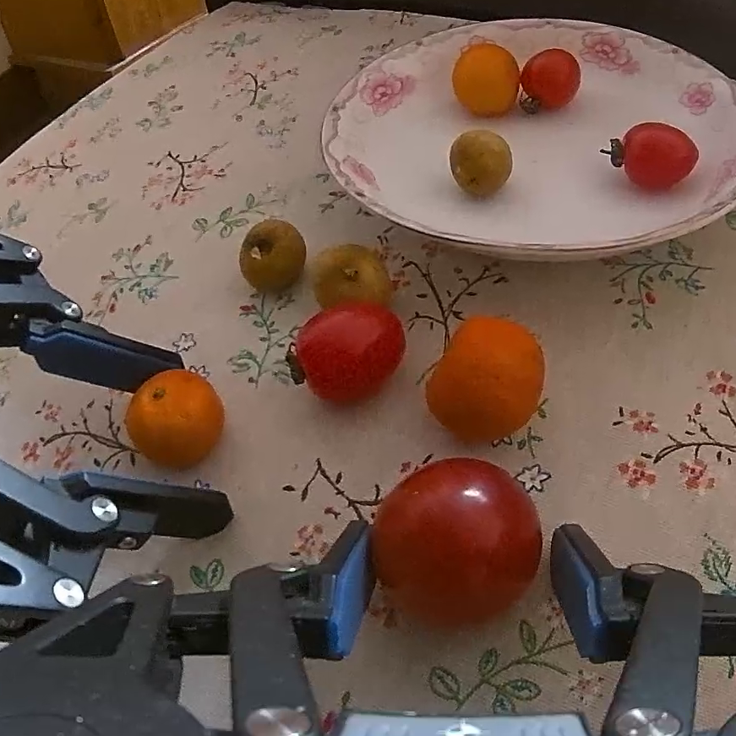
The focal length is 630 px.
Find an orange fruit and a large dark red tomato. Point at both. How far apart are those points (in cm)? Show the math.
Orange fruit: at (486, 386), depth ≈ 17.2 cm
Large dark red tomato: at (457, 531), depth ≈ 12.3 cm
Difference in the image plane ≈ 3.0 cm
Depth difference = 17.2 - 12.3 = 4.9 cm
Straight-line distance = √(difference in the image plane² + depth difference²) = √(3.0² + 4.9²) = 5.7 cm
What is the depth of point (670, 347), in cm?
20.4
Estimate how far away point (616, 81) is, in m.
0.280
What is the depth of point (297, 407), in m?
0.203
